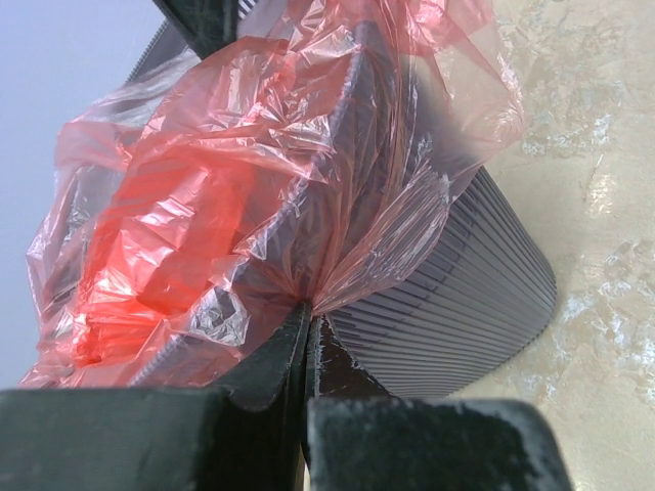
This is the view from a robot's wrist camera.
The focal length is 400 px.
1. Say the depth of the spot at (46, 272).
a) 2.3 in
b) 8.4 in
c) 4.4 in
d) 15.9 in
b) 8.4 in
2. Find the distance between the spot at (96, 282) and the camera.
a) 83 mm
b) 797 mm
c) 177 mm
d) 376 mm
c) 177 mm
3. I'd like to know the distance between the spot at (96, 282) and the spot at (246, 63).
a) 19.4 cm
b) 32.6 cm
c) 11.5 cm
c) 11.5 cm
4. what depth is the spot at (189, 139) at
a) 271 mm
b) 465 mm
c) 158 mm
c) 158 mm
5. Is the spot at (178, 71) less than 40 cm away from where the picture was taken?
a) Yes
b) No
a) Yes
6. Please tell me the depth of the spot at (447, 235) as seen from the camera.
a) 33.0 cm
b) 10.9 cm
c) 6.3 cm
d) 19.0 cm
d) 19.0 cm
